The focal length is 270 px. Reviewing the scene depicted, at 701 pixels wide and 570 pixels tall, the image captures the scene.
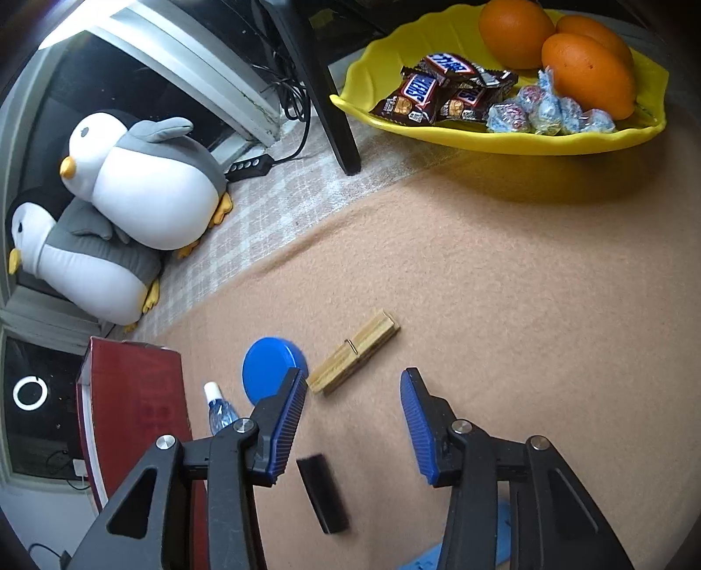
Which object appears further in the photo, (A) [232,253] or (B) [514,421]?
(A) [232,253]

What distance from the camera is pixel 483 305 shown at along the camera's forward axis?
12.6 cm

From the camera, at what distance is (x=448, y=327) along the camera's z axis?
0.132 metres

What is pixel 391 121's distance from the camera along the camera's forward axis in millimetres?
141

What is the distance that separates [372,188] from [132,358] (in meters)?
0.252

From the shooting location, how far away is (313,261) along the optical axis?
18.2 cm

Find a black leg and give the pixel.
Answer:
(333, 110)

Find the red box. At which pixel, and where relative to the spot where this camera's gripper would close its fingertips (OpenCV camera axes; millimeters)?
(140, 395), offset (-191, 45, 49)

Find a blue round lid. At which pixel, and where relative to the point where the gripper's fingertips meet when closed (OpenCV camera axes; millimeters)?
[270, 368], offset (-53, 4, 33)

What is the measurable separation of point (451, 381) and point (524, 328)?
46 millimetres

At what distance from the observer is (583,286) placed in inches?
3.97

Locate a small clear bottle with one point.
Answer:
(219, 408)

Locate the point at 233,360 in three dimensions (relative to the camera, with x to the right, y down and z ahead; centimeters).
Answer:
(-9.4, 4.5, 19.9)

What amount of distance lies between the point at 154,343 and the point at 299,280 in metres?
0.249

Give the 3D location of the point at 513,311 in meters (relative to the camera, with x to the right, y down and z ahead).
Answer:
(0.081, 0.004, 0.118)

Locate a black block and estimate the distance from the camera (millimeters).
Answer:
(322, 493), 127 millimeters

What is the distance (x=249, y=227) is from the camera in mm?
230

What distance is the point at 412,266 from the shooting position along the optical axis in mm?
149

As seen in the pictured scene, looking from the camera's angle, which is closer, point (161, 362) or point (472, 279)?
point (472, 279)

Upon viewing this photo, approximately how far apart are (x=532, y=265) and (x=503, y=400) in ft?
0.231

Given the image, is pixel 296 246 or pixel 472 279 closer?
pixel 472 279

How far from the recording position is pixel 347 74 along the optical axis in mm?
146

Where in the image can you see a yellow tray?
[504,140]
